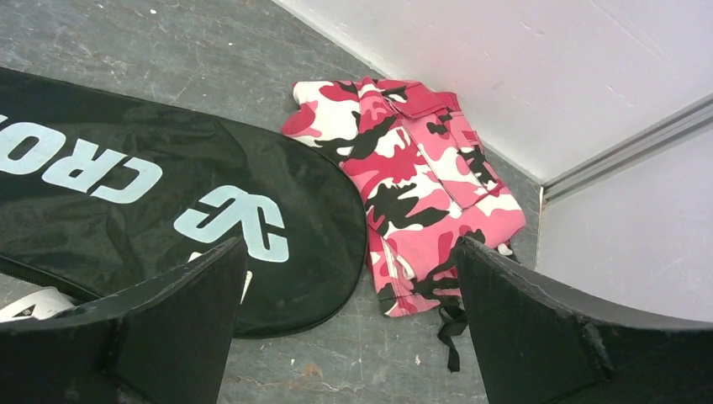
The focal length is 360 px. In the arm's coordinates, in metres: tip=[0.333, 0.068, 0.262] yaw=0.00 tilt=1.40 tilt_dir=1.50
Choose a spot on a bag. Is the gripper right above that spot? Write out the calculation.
Bag: at (139, 180)
Where the gripper would land: (253, 329)
Error right in the picture: about -0.125 m
Error up in the picture: about 0.125 m
Picture right, in the arm's axes = (cos(yaw), sin(yaw)) = (cos(0.00), sin(0.00)) = (1.000, 0.000)
Picture up, in the arm's axes = (-sin(yaw), cos(yaw)) = (0.000, 1.000)
Move = error right * picture right + error up * picture up = -0.125 * (1.000, 0.000) + 0.125 * (0.000, 1.000) = (-0.125, 0.125) m
New position = tip + move = (0.333, 0.068) + (-0.125, 0.125) = (0.208, 0.193) m
Distance to move = sqrt((-0.125)^2 + 0.125^2) = 0.177 m
Lined up (within 0.02 m)? 0.177 >= 0.02, so no
